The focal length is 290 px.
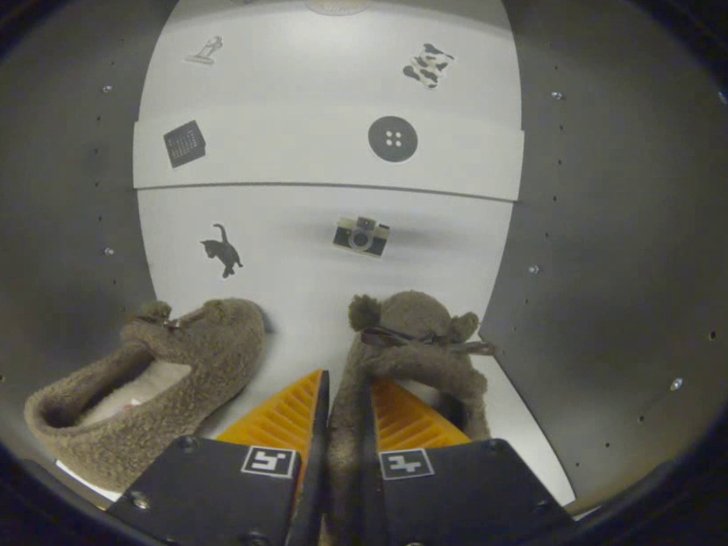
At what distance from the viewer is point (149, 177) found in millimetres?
192

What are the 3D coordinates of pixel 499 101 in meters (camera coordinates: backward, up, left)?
(-0.189, 0.166, -0.119)

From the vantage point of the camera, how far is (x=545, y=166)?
0.589 ft

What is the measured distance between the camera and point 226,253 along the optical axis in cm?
23.0

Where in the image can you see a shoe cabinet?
(615, 228)

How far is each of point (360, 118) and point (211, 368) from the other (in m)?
0.224

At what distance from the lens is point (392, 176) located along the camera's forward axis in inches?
8.41

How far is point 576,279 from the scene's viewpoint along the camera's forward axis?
0.156m

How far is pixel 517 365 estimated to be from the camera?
21.6 cm

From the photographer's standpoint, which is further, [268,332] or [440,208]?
[268,332]

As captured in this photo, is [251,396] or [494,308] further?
[494,308]

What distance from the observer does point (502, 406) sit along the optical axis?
0.651ft

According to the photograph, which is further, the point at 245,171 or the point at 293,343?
the point at 293,343

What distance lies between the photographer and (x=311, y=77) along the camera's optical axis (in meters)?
0.176

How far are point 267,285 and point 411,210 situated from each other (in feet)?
0.466

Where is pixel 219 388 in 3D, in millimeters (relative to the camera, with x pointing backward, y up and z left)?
(-150, -82, 87)

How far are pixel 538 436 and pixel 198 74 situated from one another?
43.3cm

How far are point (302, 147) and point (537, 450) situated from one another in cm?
31.8
